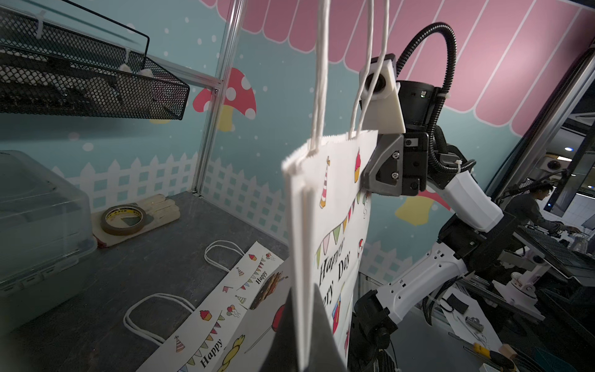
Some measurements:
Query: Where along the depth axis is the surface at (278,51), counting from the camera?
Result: 73.9 centimetres
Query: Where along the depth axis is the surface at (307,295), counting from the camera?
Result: 6.9 centimetres
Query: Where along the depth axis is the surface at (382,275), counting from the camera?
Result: 79.2 centimetres
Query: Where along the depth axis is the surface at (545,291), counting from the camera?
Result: 104.6 centimetres
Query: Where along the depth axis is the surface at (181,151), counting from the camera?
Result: 78.3 centimetres
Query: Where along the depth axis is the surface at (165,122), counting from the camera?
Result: 67.7 centimetres
